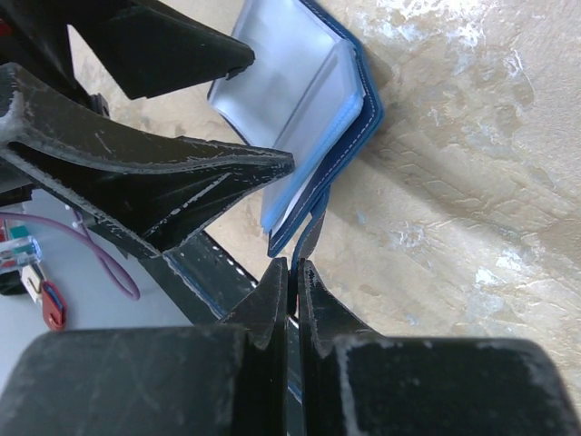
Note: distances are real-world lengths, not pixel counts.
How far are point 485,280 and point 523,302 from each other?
0.77 inches

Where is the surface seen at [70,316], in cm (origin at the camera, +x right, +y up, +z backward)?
(-43.0, -17.6, -66.8)

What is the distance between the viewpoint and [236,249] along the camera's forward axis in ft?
1.015

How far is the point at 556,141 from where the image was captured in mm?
151

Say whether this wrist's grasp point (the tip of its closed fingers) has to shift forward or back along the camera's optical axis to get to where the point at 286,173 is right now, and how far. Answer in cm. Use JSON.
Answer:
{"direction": "forward", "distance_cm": 2.9}

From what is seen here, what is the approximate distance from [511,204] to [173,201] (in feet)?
0.511

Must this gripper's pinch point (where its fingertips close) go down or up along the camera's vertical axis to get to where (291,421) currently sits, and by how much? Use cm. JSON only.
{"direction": "down", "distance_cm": 15.8}

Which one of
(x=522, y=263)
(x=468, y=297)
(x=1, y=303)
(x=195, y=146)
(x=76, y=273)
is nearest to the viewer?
(x=195, y=146)

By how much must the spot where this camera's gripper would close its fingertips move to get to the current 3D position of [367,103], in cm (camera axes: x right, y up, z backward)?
(3.1, 6.9, -0.2)

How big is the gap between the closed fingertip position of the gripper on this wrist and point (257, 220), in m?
0.138

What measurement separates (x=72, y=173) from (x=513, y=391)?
0.403 feet

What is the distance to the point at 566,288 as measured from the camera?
16.3cm

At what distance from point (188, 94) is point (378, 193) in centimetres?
18.4

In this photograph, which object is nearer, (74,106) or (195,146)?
(74,106)

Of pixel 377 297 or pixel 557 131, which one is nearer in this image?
pixel 557 131

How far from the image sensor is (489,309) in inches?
7.39

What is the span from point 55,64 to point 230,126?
0.450 feet

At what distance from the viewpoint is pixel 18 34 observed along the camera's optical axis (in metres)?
0.122

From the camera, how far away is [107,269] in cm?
47.8

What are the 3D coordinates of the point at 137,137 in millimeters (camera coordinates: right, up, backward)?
(-55, 30, -122)

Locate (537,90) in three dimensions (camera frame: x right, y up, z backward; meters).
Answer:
(0.102, 0.056, -0.150)

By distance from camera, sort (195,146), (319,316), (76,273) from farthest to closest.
(76,273)
(195,146)
(319,316)

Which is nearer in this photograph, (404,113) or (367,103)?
(367,103)

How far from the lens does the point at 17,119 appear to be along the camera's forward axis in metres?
0.083

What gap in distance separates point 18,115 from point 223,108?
0.174 m

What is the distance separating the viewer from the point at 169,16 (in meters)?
0.170

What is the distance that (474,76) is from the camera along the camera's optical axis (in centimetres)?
16.3
